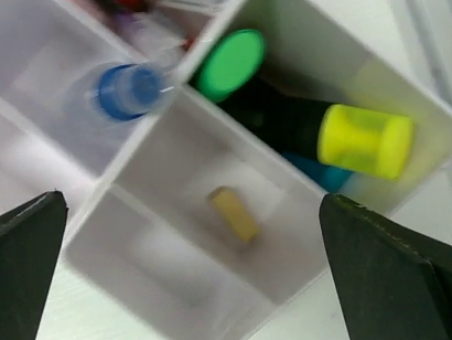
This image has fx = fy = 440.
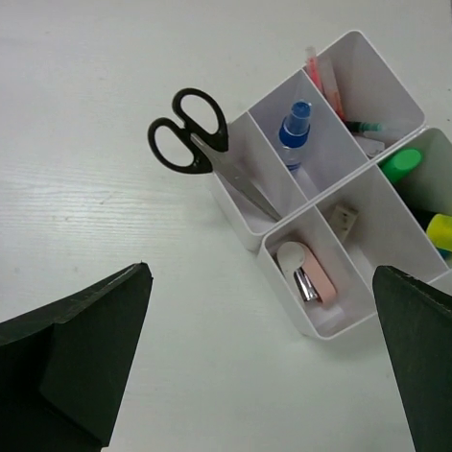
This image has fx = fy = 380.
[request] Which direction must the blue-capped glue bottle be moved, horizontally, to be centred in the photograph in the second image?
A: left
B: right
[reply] A
